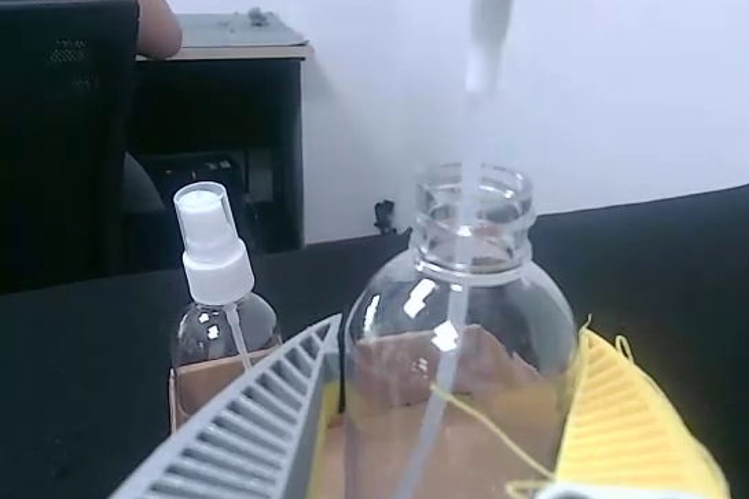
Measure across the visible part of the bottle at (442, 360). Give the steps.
True size ~ 4.2 cm
Edges: (344, 360), (575, 360)
Apparent size = 575 - 344 = 231 px
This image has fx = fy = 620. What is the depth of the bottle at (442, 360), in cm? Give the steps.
Distance from the camera = focal length * true size / apparent size = 620 * 4.2 / 231 = 11.3 cm
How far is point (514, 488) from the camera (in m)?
0.11
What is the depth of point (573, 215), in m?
0.61
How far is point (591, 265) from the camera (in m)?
0.52
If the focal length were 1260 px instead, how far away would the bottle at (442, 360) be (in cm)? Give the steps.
Distance from the camera = focal length * true size / apparent size = 1260 * 4.2 / 231 = 22.9 cm
